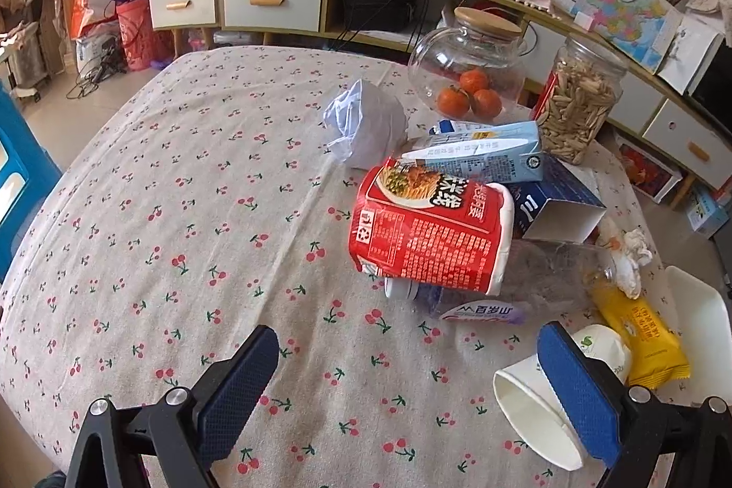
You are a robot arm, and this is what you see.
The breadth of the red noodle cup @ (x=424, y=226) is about 8.5 cm.
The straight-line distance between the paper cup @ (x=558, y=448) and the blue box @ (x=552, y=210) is 17.2 cm.
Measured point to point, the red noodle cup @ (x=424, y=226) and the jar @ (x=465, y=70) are 25.7 cm apart.
